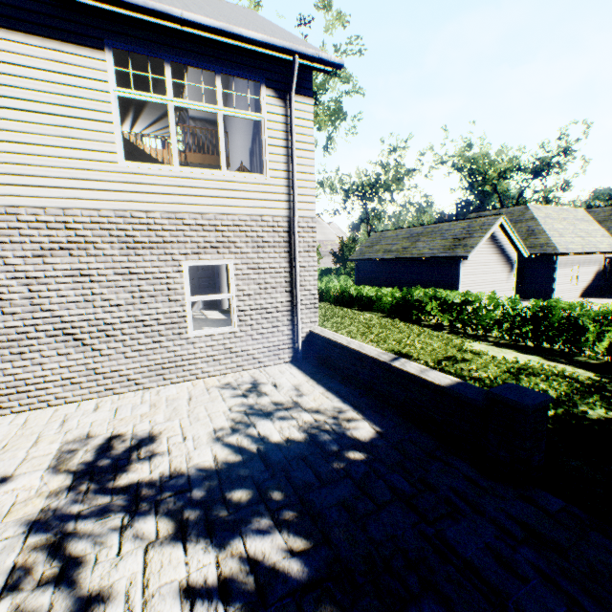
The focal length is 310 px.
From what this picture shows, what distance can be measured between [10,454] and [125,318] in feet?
8.37

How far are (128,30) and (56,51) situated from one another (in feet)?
4.06

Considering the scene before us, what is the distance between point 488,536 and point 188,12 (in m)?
9.02

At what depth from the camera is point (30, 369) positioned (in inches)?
212

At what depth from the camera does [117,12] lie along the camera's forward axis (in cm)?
520

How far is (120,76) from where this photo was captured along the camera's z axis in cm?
693

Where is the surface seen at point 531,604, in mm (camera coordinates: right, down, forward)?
(1630, 2163, 2215)

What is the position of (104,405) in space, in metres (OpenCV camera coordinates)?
(-3.66, 1.82, 5.56)

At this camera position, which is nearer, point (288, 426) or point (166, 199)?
point (288, 426)

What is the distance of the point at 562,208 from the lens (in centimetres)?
2978

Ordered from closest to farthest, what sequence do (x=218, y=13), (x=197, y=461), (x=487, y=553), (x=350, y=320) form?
(x=487, y=553), (x=197, y=461), (x=218, y=13), (x=350, y=320)

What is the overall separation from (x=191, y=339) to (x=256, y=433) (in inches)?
113

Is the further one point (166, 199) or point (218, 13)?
point (218, 13)

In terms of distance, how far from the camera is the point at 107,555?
2.69m

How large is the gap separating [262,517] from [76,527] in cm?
182

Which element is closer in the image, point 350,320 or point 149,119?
point 149,119

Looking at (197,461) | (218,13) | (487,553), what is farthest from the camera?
(218,13)

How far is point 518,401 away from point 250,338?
17.2ft

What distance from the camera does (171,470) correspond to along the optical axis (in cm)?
376

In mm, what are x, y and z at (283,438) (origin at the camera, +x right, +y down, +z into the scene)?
(-322, 1895, 4379)

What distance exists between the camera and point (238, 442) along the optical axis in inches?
170

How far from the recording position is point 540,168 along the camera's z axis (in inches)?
1800

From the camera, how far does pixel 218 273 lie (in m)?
16.3
